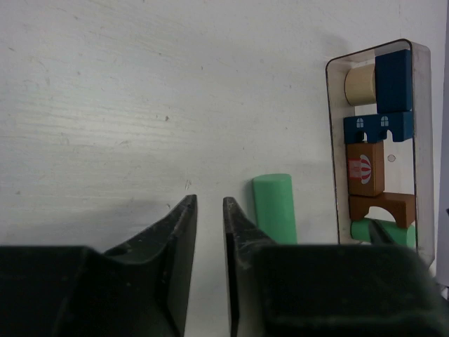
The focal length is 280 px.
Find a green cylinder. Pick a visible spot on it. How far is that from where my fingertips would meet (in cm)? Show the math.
Where the fingertips would meet: pixel (209, 202), depth ≈ 14.9 cm
Green cylinder: pixel (273, 192), depth ≈ 21.2 cm
Forward = object depth - fingertip depth = 21.2 - 14.9 = 6.3 cm
Right of the fingertips ≈ 4.7 cm
Down from the fingertips ≈ 0.0 cm
Straight-line distance = √(forward² + right² + down²) = √(6.3² + 4.7² + 0.0²) = 7.9 cm
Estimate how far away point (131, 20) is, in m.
0.160
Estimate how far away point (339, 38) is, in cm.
30.9
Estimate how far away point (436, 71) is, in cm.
54.9
